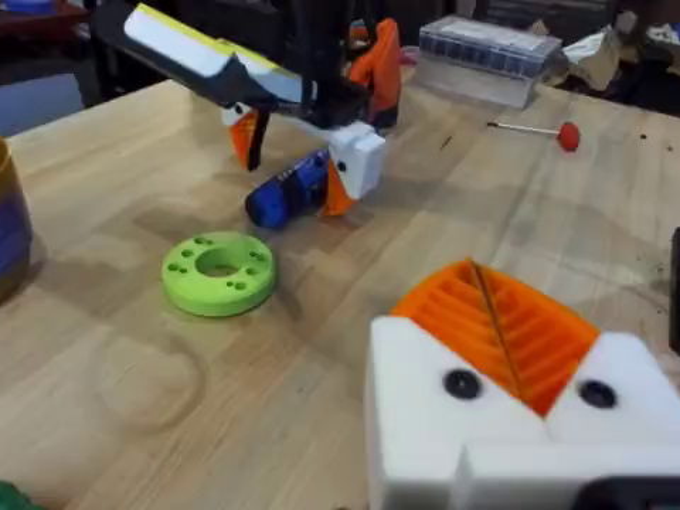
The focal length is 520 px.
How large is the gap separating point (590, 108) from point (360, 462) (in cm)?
74.0

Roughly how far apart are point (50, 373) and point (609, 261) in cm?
48.0

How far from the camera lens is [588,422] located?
0.342ft

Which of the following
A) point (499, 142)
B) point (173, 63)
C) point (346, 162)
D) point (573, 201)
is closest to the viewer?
point (173, 63)

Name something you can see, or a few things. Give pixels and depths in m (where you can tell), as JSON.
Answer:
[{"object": "clear box", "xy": [486, 53]}, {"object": "thin red-handled rod", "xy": [550, 133], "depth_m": 0.730}]

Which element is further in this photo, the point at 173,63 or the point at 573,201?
the point at 573,201

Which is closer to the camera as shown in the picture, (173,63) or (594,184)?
(173,63)

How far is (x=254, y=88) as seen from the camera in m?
0.394

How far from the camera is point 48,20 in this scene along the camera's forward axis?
4.456 ft

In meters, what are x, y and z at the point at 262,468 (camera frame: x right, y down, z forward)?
(-0.045, 0.124, 0.300)

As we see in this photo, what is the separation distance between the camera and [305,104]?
40.9 centimetres

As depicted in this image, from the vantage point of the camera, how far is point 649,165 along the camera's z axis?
26.49 inches

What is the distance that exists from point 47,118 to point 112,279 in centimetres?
126.8

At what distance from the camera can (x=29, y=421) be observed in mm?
313

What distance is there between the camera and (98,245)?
452mm

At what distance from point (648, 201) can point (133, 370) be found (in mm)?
568

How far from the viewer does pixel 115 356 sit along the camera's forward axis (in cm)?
35.8

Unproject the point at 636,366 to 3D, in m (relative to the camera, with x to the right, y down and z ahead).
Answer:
(0.069, 0.026, 0.119)
